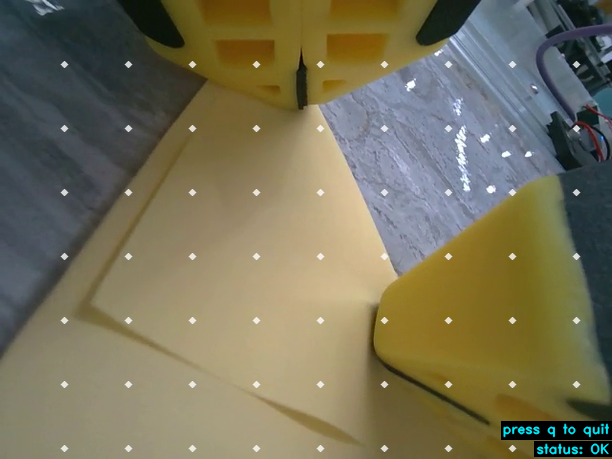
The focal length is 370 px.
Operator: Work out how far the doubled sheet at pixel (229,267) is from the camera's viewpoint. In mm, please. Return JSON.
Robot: {"value_mm": 62}
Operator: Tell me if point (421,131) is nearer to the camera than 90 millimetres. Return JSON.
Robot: {"value": false}
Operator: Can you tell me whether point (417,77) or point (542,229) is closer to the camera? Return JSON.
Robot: {"value": "point (542,229)"}
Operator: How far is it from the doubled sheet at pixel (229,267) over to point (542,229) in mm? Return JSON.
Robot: {"value_mm": 48}
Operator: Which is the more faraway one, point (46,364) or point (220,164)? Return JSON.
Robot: {"value": "point (220,164)"}
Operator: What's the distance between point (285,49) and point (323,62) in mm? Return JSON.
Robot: {"value_mm": 9}
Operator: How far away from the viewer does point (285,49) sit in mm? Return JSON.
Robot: {"value_mm": 63}
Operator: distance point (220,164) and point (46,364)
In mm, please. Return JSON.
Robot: {"value_mm": 41}
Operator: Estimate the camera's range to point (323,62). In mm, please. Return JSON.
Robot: {"value_mm": 69}
